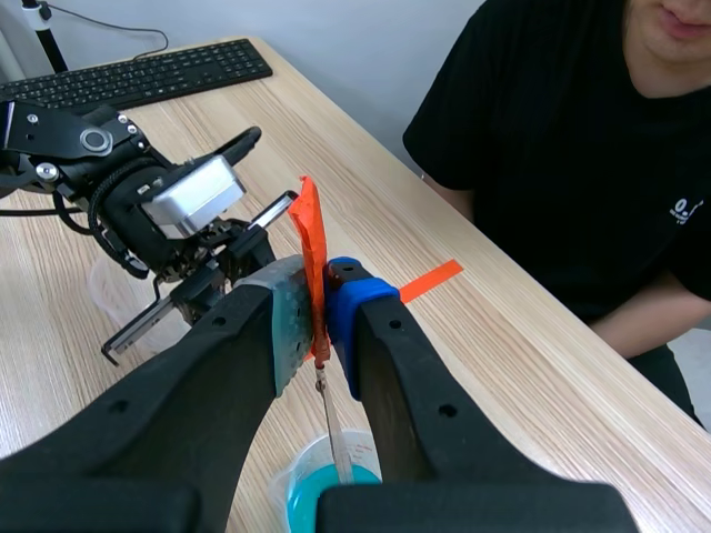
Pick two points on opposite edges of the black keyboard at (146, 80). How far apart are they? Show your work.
Actual span ~ 35.9 cm
Edges: (36, 101), (262, 59)
Span in pixels = sqrt((262 - 36)**2 + (101 - 59)**2) = 230 px
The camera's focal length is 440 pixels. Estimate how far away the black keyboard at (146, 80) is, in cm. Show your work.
Depth = focal length * actual span / span in pixels = 440 * 35.9 / 230 = 68.7 cm
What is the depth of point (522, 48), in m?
0.489
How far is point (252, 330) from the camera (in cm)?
9.2
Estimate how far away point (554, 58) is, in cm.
47.1
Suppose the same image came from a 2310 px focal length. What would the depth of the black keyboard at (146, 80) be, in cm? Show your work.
Depth = focal length * actual span / span in pixels = 2310 * 35.9 / 230 = 360.6 cm
